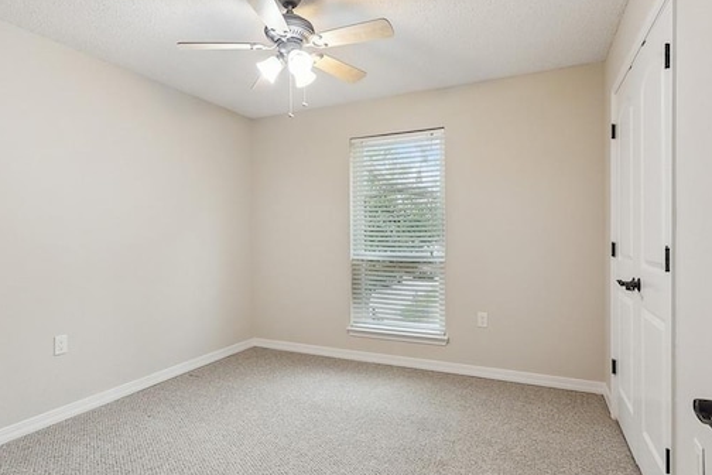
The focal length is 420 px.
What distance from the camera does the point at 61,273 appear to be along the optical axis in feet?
9.10

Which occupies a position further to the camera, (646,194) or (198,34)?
(198,34)

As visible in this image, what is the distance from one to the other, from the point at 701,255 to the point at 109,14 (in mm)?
3050

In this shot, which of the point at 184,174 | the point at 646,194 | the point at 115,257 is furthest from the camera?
the point at 184,174

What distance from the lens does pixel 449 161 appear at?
371 cm

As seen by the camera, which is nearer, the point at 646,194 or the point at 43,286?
the point at 646,194

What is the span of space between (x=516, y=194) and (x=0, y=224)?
357 cm

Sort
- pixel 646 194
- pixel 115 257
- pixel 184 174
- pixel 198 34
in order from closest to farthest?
pixel 646 194 < pixel 198 34 < pixel 115 257 < pixel 184 174

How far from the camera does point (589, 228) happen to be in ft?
10.7

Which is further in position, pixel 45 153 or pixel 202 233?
pixel 202 233

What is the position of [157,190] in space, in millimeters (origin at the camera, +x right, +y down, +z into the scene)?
(-1656, -395, 3476)

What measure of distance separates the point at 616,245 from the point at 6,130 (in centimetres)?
378

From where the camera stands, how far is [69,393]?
2815 mm

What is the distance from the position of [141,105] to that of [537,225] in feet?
10.9

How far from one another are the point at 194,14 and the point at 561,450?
3220 millimetres

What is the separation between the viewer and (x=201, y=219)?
154 inches

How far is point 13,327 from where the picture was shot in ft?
8.25

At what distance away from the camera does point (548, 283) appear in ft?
11.1

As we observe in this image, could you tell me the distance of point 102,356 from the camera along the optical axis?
3034mm

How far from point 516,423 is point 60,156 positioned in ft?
11.3

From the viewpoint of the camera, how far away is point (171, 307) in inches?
142

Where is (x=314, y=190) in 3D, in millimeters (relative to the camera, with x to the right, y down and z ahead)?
(-427, -481, 4268)

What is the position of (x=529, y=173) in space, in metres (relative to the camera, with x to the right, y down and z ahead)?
(1.39, -0.52, 3.44)
